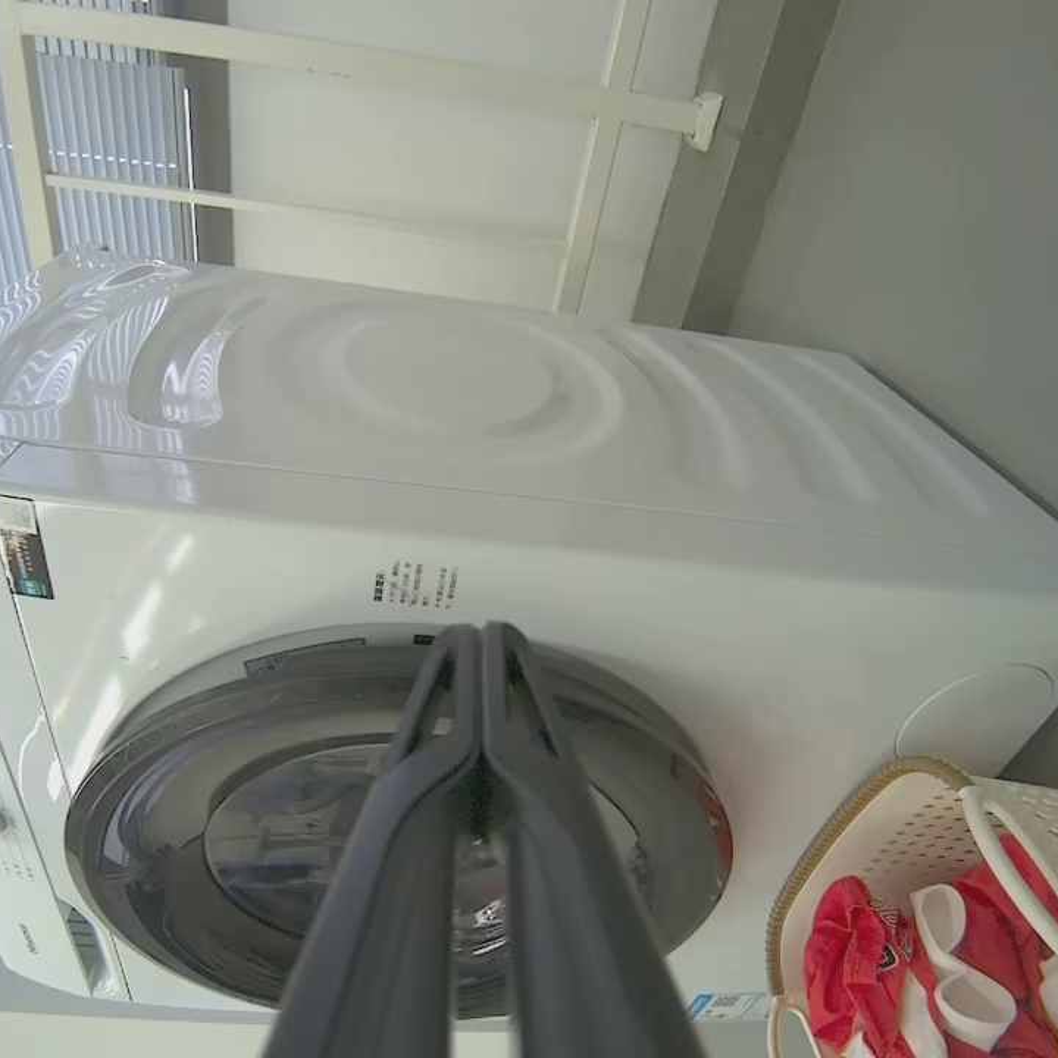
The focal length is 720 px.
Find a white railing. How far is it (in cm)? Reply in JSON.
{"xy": [612, 105], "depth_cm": 109.5}
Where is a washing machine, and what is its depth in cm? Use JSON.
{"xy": [160, 504], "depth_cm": 40.7}
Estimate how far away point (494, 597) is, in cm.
43.8
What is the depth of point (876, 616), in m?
0.448
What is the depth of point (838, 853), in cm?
56.9
